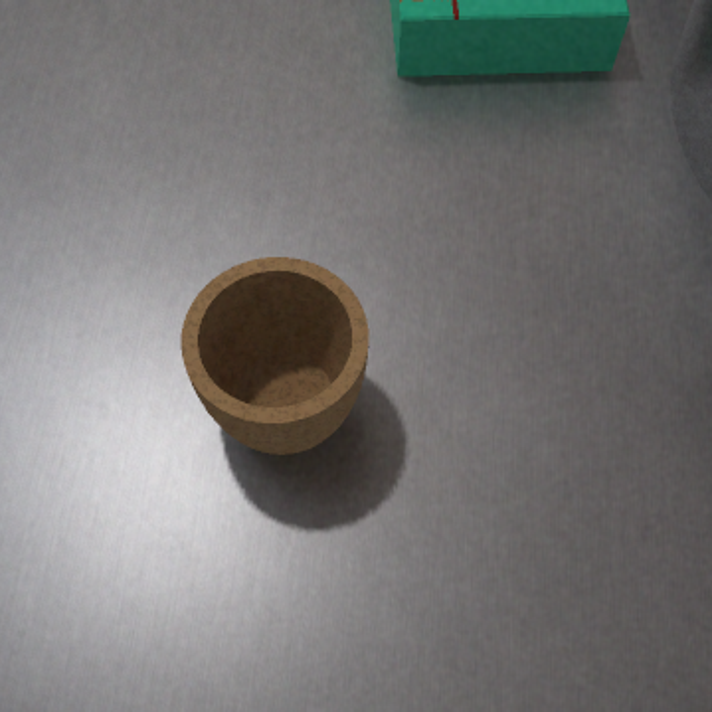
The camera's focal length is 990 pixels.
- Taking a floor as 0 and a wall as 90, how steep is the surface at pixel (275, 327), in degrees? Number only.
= 77
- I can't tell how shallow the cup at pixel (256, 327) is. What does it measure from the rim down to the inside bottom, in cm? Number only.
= 3.6
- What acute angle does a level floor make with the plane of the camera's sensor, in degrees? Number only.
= 26
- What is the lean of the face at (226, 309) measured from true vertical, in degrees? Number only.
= 3
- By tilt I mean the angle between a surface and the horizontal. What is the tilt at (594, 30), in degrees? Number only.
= 90
